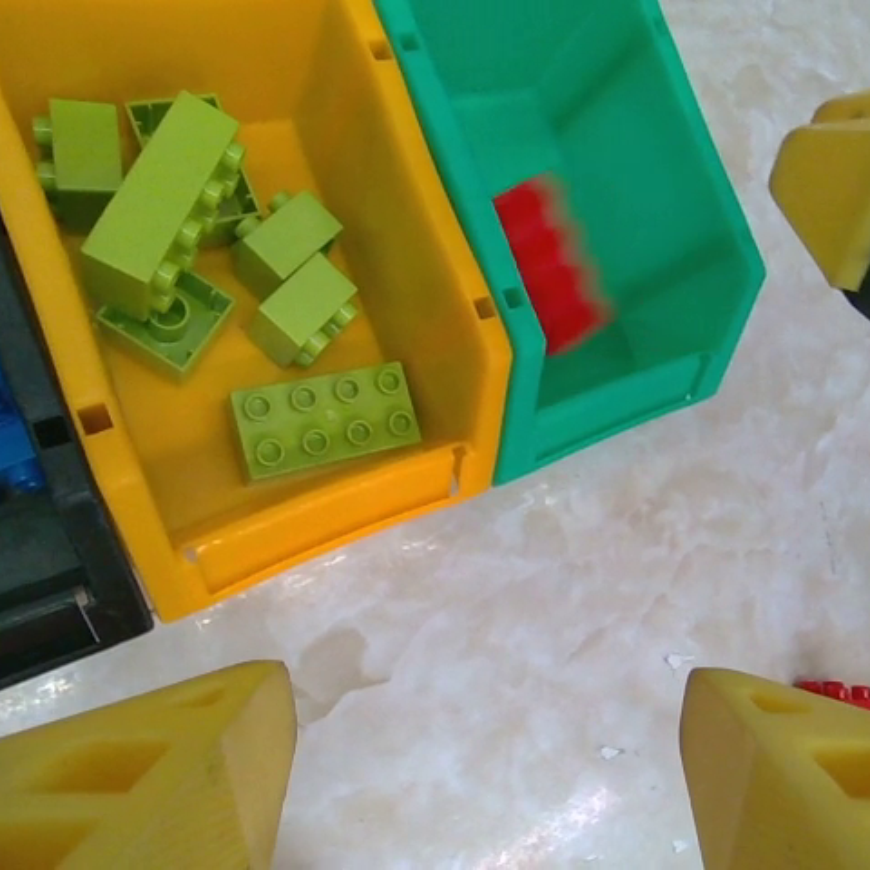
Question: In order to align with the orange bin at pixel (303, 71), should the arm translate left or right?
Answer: left

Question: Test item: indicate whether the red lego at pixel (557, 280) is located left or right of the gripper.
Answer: right

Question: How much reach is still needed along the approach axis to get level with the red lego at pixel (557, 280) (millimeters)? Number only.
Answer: 214

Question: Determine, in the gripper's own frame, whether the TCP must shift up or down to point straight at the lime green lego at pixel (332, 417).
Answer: down

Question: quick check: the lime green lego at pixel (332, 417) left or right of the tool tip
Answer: left

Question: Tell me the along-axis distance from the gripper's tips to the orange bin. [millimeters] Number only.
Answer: 222

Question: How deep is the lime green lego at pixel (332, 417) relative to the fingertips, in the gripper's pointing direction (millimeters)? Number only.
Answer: 162

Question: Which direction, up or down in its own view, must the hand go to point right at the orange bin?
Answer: up

